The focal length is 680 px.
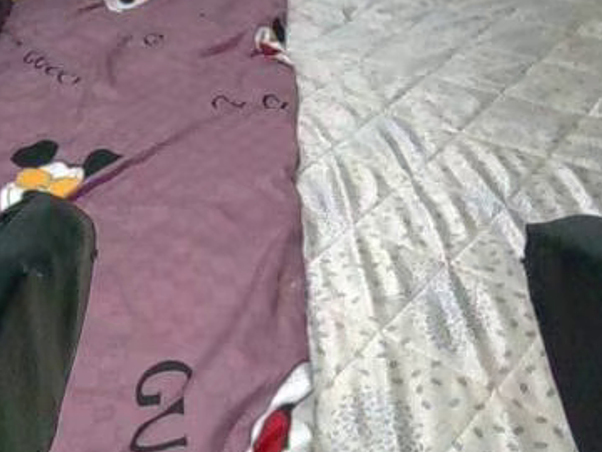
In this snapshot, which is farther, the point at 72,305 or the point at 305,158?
the point at 305,158

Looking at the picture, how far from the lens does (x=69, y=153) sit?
2.481 feet

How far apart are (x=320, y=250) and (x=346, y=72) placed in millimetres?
335

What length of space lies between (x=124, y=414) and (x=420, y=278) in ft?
0.88

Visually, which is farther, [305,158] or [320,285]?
[305,158]

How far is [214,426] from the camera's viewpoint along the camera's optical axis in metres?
0.46

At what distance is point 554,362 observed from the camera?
0.10m

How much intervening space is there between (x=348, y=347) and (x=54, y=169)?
39.5 centimetres

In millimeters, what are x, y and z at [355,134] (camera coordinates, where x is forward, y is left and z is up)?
(769, -60, 102)

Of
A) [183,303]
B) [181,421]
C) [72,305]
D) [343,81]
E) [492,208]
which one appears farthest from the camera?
[343,81]

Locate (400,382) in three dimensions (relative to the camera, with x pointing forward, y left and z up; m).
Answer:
(0.515, -0.072, -0.115)

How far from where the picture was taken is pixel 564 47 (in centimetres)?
88.3

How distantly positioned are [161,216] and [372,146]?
9.67 inches

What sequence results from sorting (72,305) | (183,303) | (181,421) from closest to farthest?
(72,305), (181,421), (183,303)

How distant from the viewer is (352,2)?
3.428ft

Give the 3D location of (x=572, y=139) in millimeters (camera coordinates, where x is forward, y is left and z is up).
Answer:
(730, -281, 90)

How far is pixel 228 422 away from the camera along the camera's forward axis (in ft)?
1.52

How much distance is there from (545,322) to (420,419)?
16.10 inches

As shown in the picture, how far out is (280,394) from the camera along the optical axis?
1.564 feet

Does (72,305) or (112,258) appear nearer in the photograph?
(72,305)

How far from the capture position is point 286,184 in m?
0.68

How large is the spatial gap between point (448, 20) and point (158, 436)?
2.411 ft

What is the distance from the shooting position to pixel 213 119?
0.77 meters
